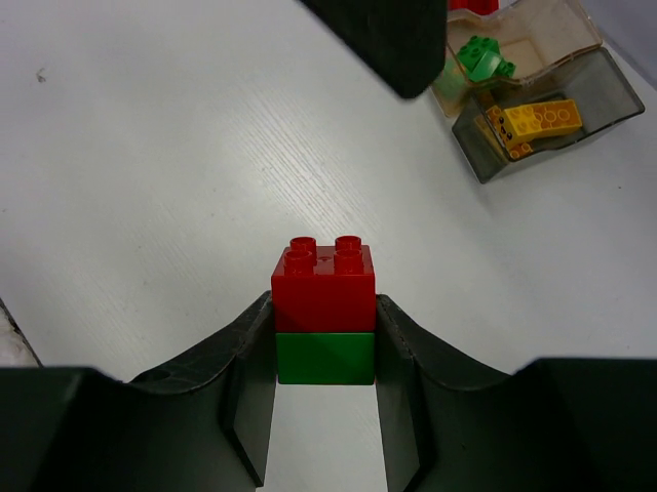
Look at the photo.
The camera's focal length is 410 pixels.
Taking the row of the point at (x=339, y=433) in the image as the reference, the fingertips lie above it.
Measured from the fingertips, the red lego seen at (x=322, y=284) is 29 mm away.
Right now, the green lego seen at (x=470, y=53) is 387 mm from the gripper tips.
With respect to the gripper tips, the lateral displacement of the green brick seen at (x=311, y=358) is 4 mm to the left.
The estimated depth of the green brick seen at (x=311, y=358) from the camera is 129 mm.
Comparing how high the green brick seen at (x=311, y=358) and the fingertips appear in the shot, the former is lower.
